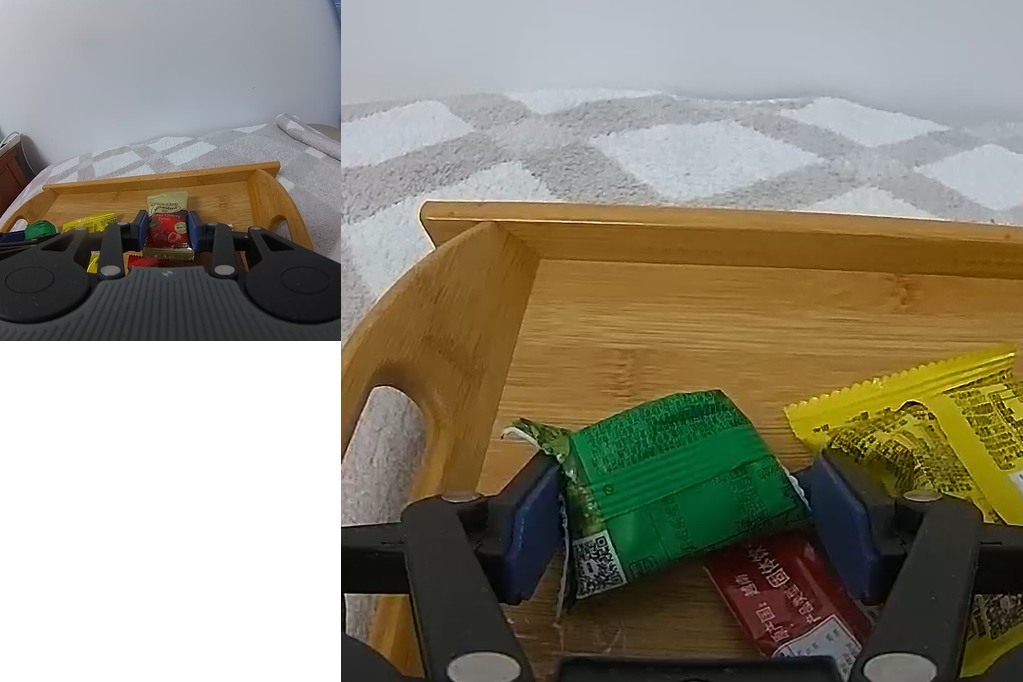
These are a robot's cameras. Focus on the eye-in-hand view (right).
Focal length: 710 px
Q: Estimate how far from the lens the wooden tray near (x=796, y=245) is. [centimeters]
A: 23.6 cm.
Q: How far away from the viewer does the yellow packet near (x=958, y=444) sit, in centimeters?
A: 16.0 cm.
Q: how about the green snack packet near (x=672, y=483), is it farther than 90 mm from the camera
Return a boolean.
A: True
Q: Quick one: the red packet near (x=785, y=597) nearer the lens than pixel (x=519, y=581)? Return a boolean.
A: False
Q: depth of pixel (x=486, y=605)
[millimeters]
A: 75 mm.
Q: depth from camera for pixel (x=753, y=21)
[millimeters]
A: 408 mm.
